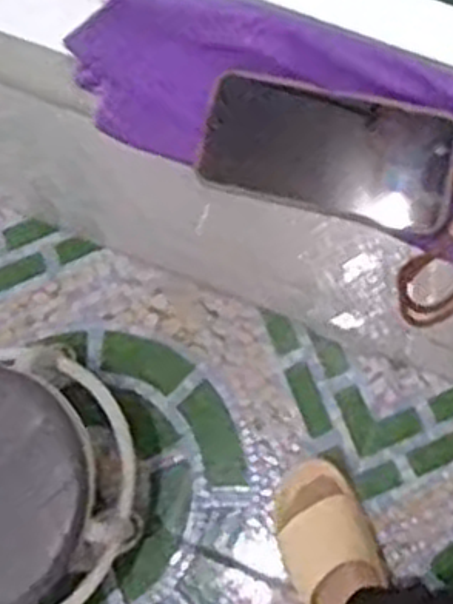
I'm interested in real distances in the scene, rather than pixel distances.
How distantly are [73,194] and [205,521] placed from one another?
44.0 cm

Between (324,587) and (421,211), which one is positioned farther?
(324,587)

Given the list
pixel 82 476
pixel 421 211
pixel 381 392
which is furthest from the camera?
pixel 381 392

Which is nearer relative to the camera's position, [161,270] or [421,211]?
[421,211]

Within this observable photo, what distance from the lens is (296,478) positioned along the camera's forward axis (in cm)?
131.1

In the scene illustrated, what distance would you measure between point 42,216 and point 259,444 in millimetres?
408

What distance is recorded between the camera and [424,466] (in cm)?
128.2

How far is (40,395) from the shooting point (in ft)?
3.80

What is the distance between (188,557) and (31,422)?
11.45 inches

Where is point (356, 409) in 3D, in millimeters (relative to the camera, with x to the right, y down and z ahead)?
(160, 129, 1310)

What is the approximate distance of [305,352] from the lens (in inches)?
52.11

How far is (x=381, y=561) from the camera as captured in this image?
49.88 inches

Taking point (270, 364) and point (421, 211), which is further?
point (270, 364)

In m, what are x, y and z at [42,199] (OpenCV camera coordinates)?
(-0.238, -0.135, 1.400)

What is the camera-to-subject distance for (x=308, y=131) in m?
0.67

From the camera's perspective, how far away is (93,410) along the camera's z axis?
1259mm

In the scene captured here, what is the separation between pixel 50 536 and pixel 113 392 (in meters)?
0.22

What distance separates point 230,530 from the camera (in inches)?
51.82

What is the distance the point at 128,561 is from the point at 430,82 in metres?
0.84

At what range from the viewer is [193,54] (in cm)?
68.3

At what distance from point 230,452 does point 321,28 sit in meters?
0.76

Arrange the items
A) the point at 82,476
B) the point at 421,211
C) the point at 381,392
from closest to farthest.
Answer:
the point at 421,211
the point at 82,476
the point at 381,392

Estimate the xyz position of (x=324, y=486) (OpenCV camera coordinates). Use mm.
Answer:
(119, 217, 1300)
